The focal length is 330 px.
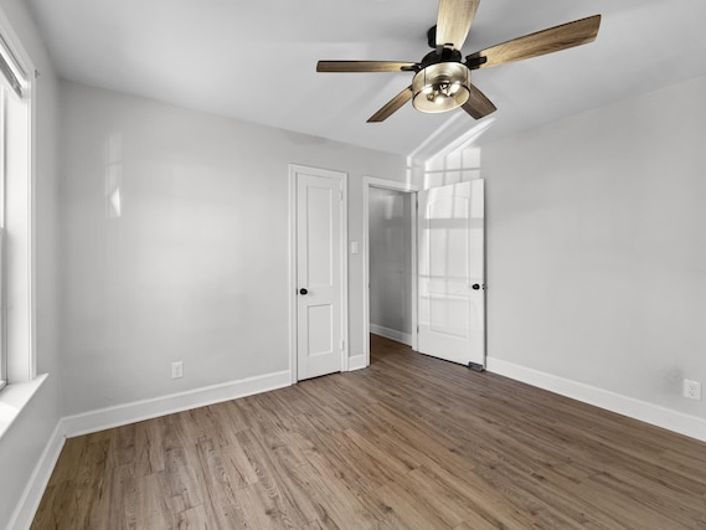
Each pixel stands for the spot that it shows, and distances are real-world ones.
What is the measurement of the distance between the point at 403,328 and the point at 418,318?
0.53m

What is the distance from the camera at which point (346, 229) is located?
363cm

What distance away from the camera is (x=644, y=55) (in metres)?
2.14

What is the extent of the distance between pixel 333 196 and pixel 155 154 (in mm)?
1662

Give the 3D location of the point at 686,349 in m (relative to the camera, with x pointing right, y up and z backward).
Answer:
(2.40, -0.61, -2.47)

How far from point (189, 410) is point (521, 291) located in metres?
3.28

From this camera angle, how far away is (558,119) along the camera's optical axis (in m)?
3.11

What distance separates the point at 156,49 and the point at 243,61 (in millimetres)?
508

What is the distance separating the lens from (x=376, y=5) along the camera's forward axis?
1.68 m

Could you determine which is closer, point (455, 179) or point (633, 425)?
point (633, 425)

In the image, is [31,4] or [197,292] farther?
[197,292]

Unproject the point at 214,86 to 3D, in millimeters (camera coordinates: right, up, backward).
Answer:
(-1028, 1315, -2397)

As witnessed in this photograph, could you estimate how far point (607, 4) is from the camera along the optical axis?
67.0 inches

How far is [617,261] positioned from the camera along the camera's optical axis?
280 cm

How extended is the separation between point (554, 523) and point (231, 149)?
332 centimetres

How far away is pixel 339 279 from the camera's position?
141 inches

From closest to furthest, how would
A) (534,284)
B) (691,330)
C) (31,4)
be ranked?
(31,4) < (691,330) < (534,284)

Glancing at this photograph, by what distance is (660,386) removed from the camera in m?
2.58

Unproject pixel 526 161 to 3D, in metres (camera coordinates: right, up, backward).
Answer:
(1.73, 1.03, -3.37)

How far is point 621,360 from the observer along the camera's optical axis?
2.77 m

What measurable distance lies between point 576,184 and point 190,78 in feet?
10.8

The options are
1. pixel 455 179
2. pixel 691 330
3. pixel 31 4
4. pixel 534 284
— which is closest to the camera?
pixel 31 4
